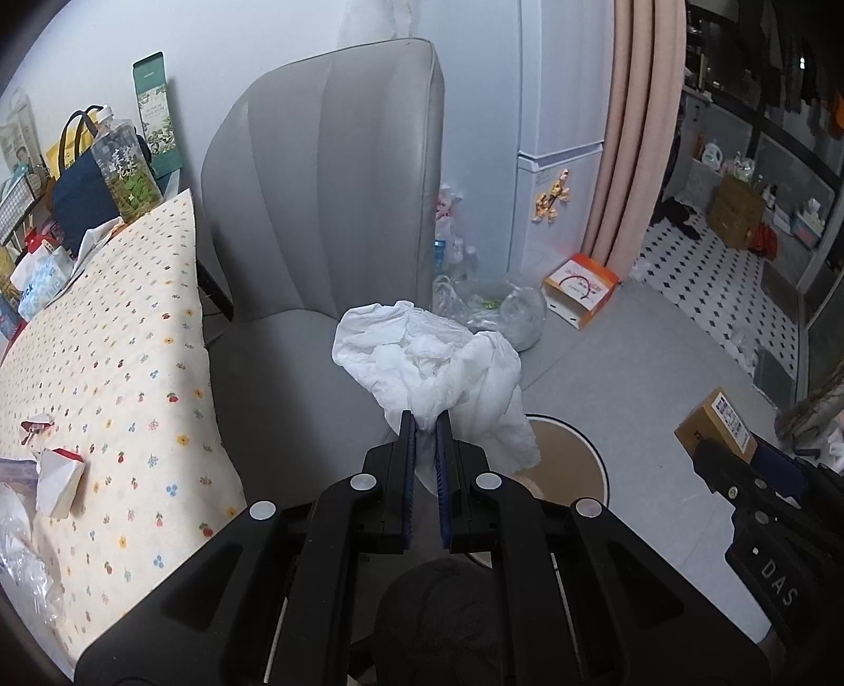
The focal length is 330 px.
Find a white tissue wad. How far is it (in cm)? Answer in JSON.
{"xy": [420, 363], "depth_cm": 12.5}
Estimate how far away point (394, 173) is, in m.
0.295
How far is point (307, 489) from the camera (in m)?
0.398
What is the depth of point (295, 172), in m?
0.434
